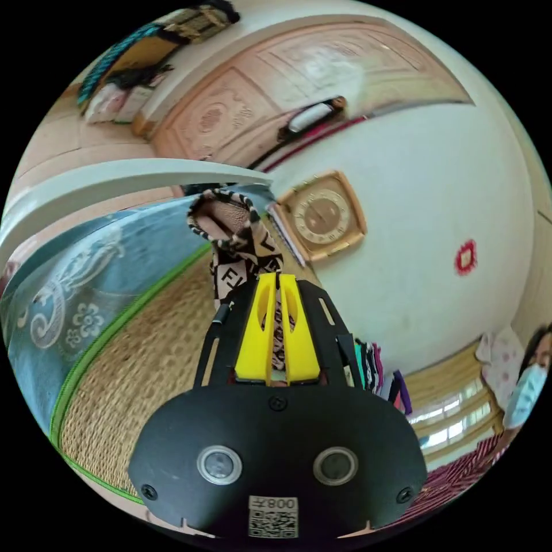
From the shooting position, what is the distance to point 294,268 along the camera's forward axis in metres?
0.67
